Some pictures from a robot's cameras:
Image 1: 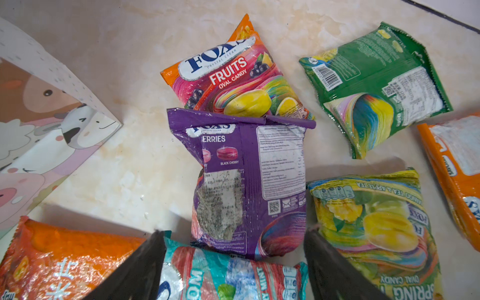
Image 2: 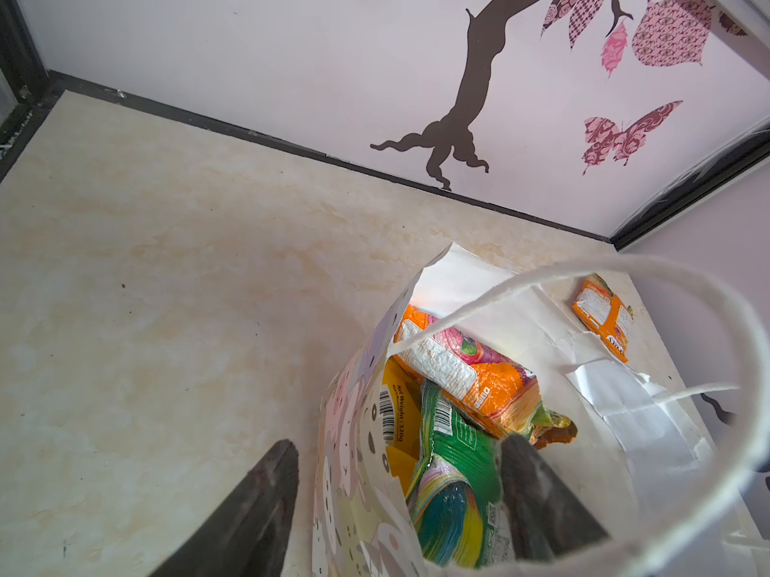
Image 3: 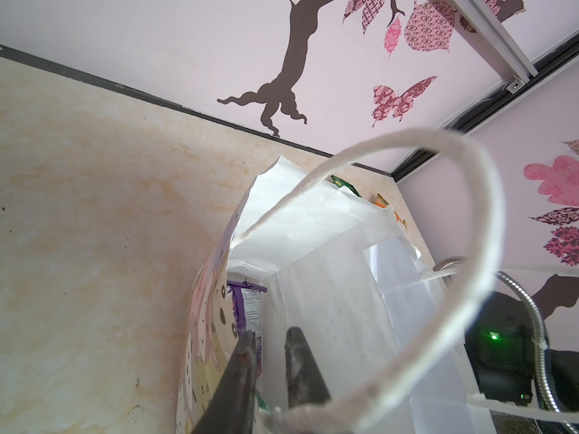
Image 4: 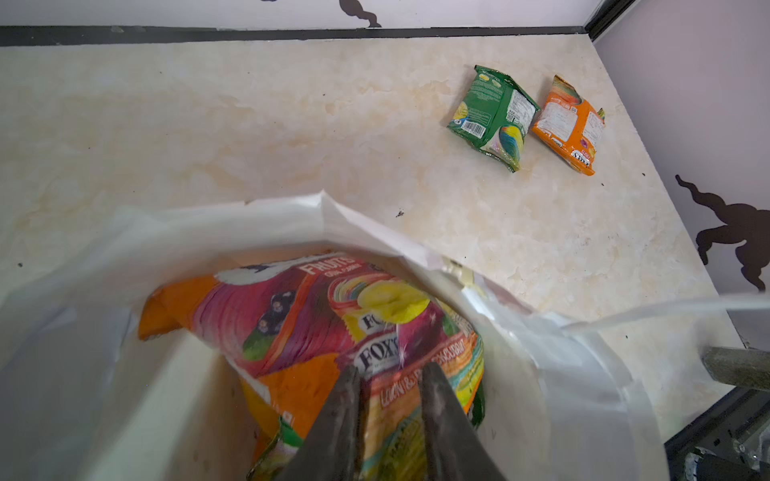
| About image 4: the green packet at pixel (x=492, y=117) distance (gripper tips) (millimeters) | 439 |
